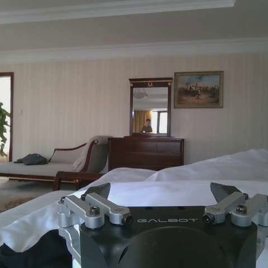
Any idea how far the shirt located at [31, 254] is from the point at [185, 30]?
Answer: Around 3.42 m
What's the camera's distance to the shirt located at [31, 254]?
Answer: Around 0.44 m
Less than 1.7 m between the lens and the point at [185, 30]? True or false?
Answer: False
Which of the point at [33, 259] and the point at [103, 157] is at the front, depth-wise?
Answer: The point at [33, 259]
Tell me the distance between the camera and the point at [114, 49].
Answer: Around 3.90 m
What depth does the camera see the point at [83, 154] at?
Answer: Around 3.31 m
